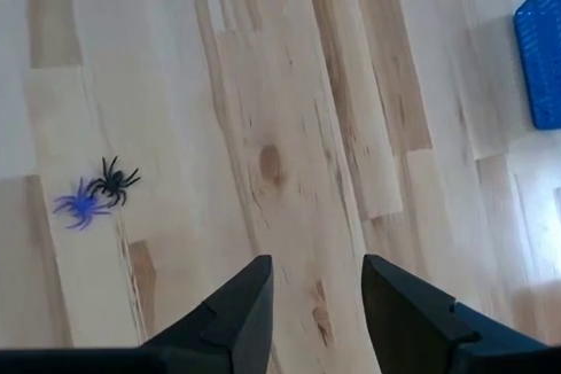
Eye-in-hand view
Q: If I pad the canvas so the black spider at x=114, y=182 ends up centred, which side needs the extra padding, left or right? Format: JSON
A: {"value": "left"}
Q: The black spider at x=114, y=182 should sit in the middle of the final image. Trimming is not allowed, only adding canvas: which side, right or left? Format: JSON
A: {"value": "left"}
